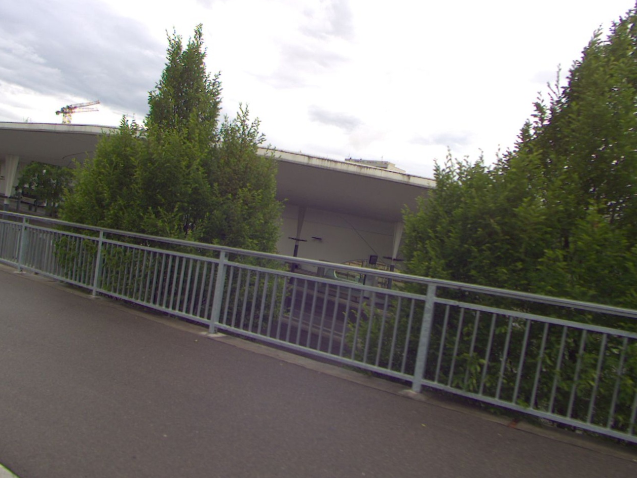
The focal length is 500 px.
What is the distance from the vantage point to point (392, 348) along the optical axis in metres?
6.35

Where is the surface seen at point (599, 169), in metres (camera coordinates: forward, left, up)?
(4.43, -2.42, 0.57)

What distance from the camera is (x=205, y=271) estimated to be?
5988mm

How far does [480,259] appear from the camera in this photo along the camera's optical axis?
4526 mm

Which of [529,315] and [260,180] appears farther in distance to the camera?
[260,180]

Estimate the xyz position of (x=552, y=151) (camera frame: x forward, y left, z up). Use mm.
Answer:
(5518, -2512, 904)

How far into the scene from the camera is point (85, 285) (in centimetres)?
786

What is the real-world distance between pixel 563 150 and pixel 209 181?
178 inches

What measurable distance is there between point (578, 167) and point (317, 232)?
168ft

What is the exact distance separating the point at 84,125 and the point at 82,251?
40.4 feet

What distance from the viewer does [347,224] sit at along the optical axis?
53.3 meters

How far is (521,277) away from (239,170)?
14.7 feet

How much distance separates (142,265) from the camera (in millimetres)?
6643

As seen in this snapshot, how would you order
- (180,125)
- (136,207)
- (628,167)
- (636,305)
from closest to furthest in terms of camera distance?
1. (636,305)
2. (628,167)
3. (136,207)
4. (180,125)

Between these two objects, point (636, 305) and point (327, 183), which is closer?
point (636, 305)

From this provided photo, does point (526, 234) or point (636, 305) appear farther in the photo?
point (526, 234)

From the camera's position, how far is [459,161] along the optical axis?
529 centimetres

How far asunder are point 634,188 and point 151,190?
5510mm

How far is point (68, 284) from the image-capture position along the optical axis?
8.27 m

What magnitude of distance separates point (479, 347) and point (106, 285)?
525cm

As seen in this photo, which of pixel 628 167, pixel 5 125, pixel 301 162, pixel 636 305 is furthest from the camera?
pixel 5 125

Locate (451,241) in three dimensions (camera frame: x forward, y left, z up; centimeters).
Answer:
(481, -126, -2)

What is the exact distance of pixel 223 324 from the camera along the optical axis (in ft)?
23.1
